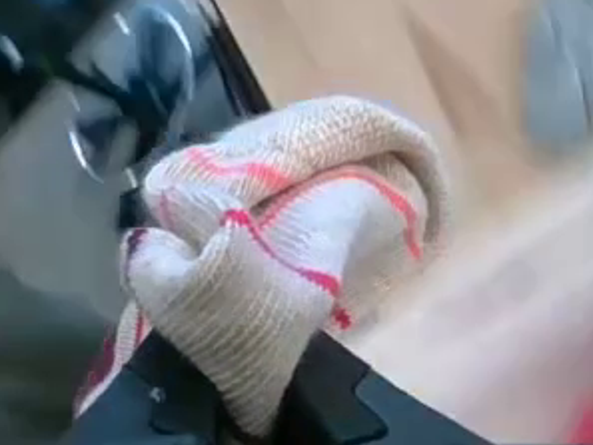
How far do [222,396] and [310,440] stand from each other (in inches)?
0.42

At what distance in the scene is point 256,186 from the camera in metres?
0.088

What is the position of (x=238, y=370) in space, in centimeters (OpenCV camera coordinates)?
(-0.7, 1.7, 7.5)

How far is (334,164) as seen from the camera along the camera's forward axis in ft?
0.318

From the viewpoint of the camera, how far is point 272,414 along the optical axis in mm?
77

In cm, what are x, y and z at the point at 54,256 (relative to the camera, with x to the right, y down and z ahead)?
(-72.2, 10.3, 185.4)

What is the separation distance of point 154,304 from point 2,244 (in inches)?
85.43

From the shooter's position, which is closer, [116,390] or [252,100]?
[116,390]

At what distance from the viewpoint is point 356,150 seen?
9.8 cm

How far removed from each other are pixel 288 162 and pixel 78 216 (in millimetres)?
1835

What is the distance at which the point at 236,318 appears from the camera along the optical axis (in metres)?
0.073

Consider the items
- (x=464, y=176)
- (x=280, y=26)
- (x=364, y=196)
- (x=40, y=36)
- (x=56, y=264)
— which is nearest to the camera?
(x=364, y=196)

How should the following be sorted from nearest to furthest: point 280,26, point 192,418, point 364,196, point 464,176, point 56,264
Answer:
point 192,418 < point 364,196 < point 464,176 < point 280,26 < point 56,264

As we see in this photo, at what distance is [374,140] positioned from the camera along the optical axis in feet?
0.325

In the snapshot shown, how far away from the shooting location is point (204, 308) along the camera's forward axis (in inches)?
2.85

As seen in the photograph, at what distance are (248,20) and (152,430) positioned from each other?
52.9cm

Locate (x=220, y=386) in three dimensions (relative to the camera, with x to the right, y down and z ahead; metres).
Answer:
(-0.008, 0.018, 0.071)

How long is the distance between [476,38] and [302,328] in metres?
0.405

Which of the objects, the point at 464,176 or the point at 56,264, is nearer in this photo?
the point at 464,176

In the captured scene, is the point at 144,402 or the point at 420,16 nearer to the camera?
the point at 144,402

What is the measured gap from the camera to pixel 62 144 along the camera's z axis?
1.919m

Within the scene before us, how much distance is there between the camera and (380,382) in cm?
7.4

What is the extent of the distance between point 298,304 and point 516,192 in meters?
0.362
